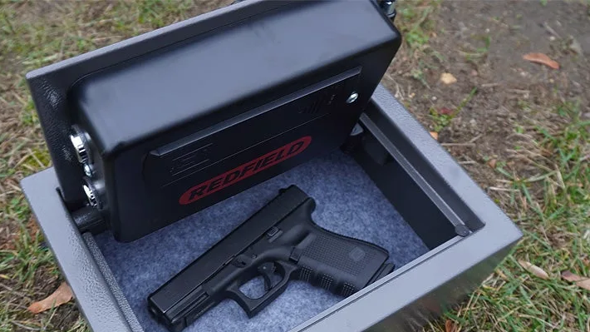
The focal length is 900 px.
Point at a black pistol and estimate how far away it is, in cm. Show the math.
Position in the image: (271, 260)
Endpoints: (149, 295), (381, 247)
Size in pixels = √((381 − 149)² + (295 − 247)²) = 237 px
Real size ≈ 18.3 cm
Distance from the camera = focal length × real size / size in pixels = 900 × 18.3 / 237 = 69.5 cm
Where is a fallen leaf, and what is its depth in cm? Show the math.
Position in the image: (53, 299)
Endpoints: (29, 311), (71, 290)
Size in pixels = √((71 − 29)² + (311 − 290)²) = 47 px
Real size ≈ 3.9 cm
Distance from the camera = focal length × real size / size in pixels = 900 × 3.9 / 47 = 74.7 cm
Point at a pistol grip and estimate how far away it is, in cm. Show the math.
Position in the image: (339, 261)
Endpoints: (296, 254), (390, 270)
Size in pixels = √((390 − 296)² + (270 − 254)²) = 95 px
Real size ≈ 7.4 cm
Distance from the camera = focal length × real size / size in pixels = 900 × 7.4 / 95 = 70.1 cm
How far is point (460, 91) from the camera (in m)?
0.910
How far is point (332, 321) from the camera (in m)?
0.606
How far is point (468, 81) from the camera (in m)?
0.921
